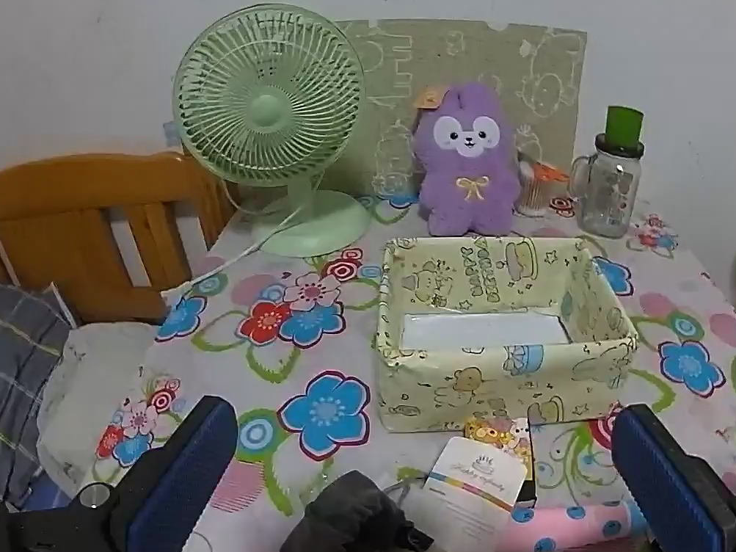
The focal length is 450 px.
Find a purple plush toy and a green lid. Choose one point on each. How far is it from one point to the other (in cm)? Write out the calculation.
Purple plush toy: at (463, 144), depth ~ 59.7 cm
Green lid: at (622, 124), depth ~ 54.9 cm
Gap in the image plane ~ 21.9 cm
Depth gap = 59.7 - 54.9 = 4.8 cm
Distance = sqrt(gap in the image plane**2 + depth gap**2) = sqrt(21.9**2 + 4.8**2) = 22.4 cm
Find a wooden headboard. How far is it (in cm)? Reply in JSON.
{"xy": [43, 213], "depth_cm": 69.2}
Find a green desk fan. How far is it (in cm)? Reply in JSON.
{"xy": [268, 91], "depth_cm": 42.2}
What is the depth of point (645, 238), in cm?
63.5
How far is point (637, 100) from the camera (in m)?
0.649
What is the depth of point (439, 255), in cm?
43.5
